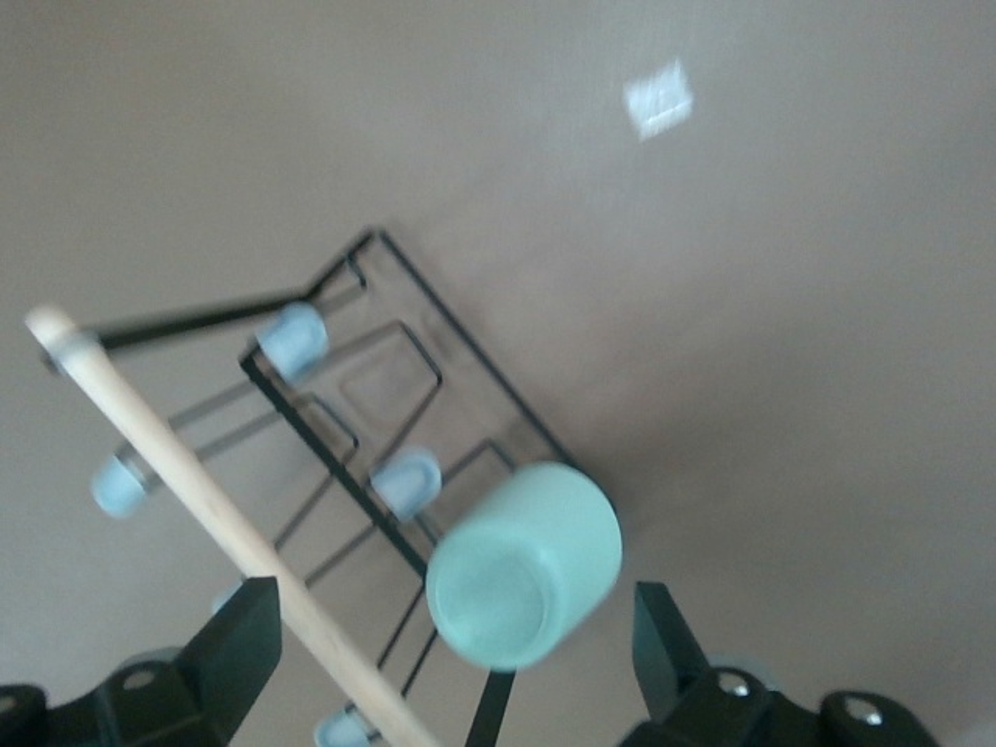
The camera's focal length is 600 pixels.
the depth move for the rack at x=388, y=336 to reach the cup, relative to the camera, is closer
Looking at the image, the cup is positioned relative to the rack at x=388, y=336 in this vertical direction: down.
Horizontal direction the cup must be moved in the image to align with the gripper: left.
